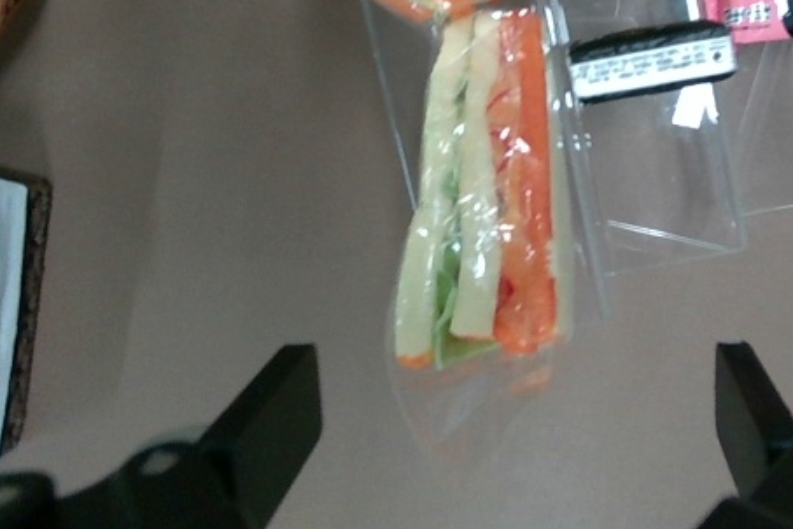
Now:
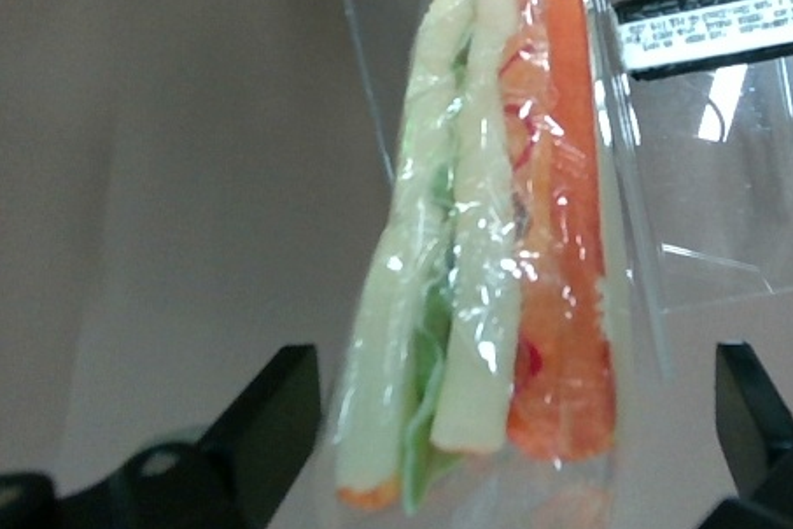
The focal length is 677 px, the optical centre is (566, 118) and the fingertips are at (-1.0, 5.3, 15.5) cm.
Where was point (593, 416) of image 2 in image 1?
[544, 318]
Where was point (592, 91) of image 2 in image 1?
[547, 121]
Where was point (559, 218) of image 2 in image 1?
[525, 203]
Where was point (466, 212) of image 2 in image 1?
[466, 201]
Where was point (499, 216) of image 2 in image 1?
[487, 203]
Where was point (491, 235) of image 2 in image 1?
[482, 215]
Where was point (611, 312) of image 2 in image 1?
[556, 261]
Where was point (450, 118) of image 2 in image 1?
[455, 139]
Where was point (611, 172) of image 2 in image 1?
[562, 170]
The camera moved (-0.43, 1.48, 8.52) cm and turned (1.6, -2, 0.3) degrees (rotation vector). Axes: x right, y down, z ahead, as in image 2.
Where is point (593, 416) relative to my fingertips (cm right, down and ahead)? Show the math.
In image 1: (544, 318)
Lens distortion: small
With the camera's turn undone = (544, 318) rotated by (-1.6, 2, -0.3) degrees = (569, 339)
Parallax in y = 339 - 416 = -77 px
Pixels from centre = 339 - 118 = 221 px
Depth = (focal length · move down - pixels from centre · move ahead) / parallax = (677 · 1.48 - 221 · 8.52) / (-77) = (1001.96 - 1882.92) / (-77) = -880.96 / (-77) = 11.4 cm
Right of the camera = (x - centre x) · depth / focal length = (593 - 566) · 11.4 / 677 = 0.5 cm
Down from the camera = (y - centre y) · depth / focal length = (416 - 118) · 11.4 / 677 = 5.0 cm
Offset = (right, down, depth) - fingertips = (0.5, 5.0, 11.4) - (-1.0, 5.3, 15.5) = (1.5, -0.3, -4.1) cm
Would closing now pinch that exact spot? maybe
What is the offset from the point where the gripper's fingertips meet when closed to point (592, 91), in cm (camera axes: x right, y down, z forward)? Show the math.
In image 1: (547, 121)
Lens distortion: small
With the camera's turn undone = (547, 121) rotated by (-1.6, 2, -0.3) degrees = (571, 140)
Parallax in y = 140 - 91 = 49 px
Pixels from centre = 140 - 118 = 22 px
Depth = (focal length · move down - pixels from centre · move ahead) / parallax = (677 · 1.48 - 22 · 8.52) / 49 = (1001.96 - 187.44) / 49 = 814.52 / 49 = 16.6 cm
Right of the camera = (x - centre x) · depth / focal length = (592 - 566) · 16.6 / 677 = 0.6 cm
Down from the camera = (y - centre y) · depth / focal length = (91 - 118) · 16.6 / 677 = -0.7 cm
Offset = (right, down, depth) - fingertips = (0.6, -0.7, 16.6) - (-1.0, 5.3, 15.5) = (1.6, -6.0, 1.1) cm
Would closing now pinch that exact spot? no
